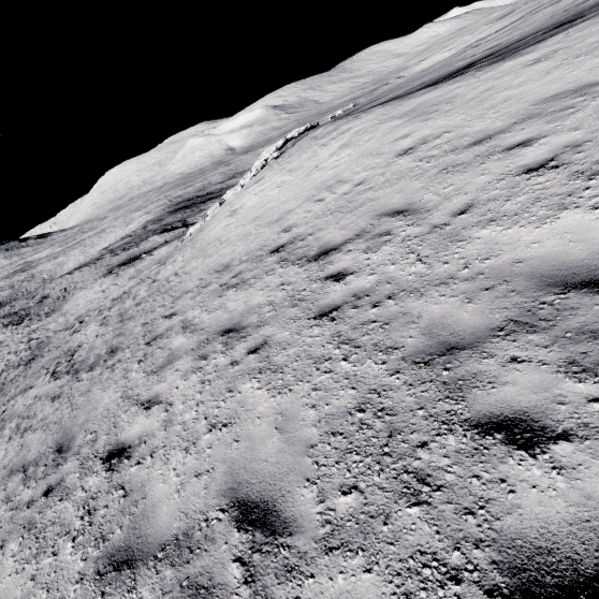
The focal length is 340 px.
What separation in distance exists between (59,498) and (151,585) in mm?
3209

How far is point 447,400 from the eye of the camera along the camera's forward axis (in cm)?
313

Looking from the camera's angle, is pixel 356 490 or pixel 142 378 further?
pixel 142 378

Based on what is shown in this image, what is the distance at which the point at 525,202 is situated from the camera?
198 inches

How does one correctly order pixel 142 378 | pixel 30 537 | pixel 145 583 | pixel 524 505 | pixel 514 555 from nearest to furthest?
pixel 514 555, pixel 524 505, pixel 145 583, pixel 30 537, pixel 142 378

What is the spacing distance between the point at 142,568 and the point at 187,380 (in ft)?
10.2

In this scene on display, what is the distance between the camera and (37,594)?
153 inches

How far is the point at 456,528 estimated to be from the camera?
2.28m

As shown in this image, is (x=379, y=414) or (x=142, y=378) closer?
(x=379, y=414)

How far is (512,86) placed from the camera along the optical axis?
8.60 m

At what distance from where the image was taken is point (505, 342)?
334 cm

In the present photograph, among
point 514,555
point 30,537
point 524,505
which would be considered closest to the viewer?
point 514,555

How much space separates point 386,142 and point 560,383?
30.3 ft

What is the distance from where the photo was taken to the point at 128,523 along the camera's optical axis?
405 centimetres

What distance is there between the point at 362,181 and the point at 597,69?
5.21 m

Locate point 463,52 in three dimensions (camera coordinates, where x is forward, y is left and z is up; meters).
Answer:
(23.47, -11.02, 16.57)

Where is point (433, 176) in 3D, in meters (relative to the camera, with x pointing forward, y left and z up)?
(7.28, -2.83, 2.58)

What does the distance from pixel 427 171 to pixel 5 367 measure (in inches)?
1176

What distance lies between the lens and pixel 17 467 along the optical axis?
7.42m

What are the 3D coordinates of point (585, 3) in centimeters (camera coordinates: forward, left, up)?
(1451, -1194, 1230)

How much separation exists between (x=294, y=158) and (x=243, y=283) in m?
9.10

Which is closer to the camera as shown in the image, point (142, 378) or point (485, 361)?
point (485, 361)

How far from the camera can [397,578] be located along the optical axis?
2.21m
